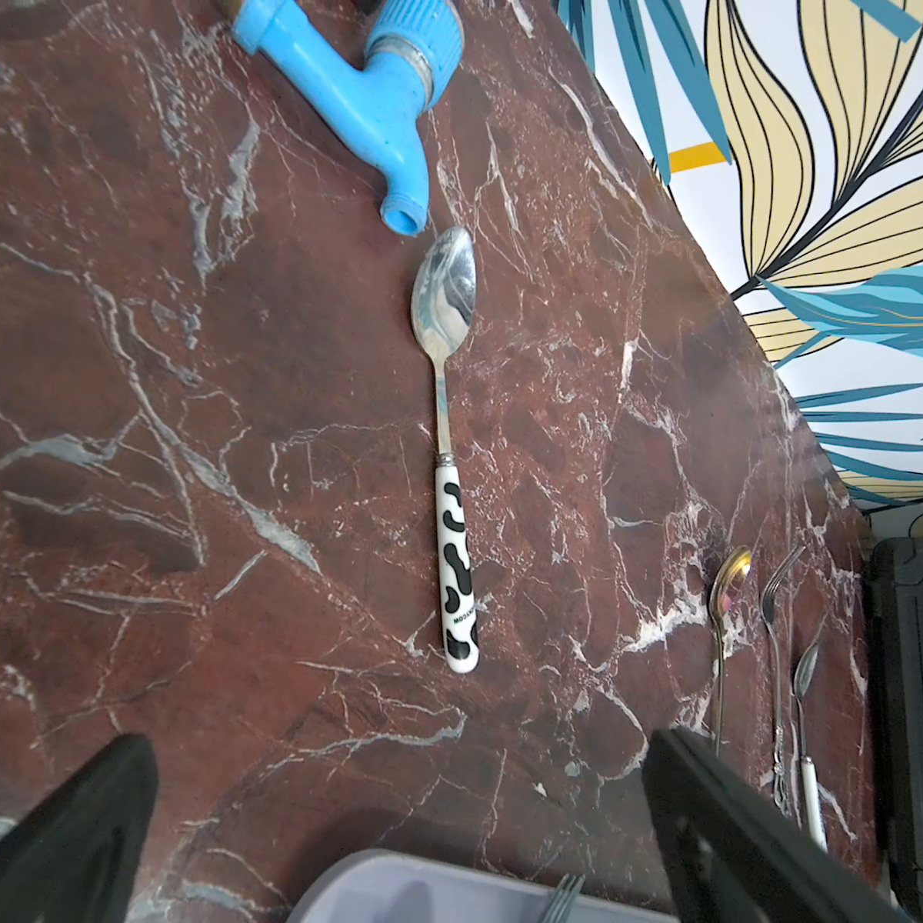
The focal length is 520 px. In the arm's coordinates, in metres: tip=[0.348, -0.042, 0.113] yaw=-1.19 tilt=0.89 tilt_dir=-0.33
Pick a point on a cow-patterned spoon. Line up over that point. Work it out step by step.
Cow-patterned spoon: pixel (455, 562)
Going straight down, the gripper lands at: (211, 663)
Gap right in the image ≈ 0.097 m
Gap up in the image ≈ 0.029 m
Image right, in the arm's axes = (cos(yaw), sin(yaw)) = (cos(-1.19), sin(-1.19)) = (0.372, -0.928)
Image up, in the arm's axes = (-sin(yaw), cos(yaw)) = (0.928, 0.372)
Move = gap right · image right + gap up · image up = 0.097 · (0.372, -0.928) + 0.029 · (0.928, 0.372) = (0.063, -0.079) m
Goal = tip + move = (0.348, -0.042) + (0.063, -0.079) = (0.411, -0.121) m
Length of the move = √(0.063² + (-0.079)²) = 0.101 m
Lined up already (within 0.02 m)? 0.101 ≥ 0.02, so no
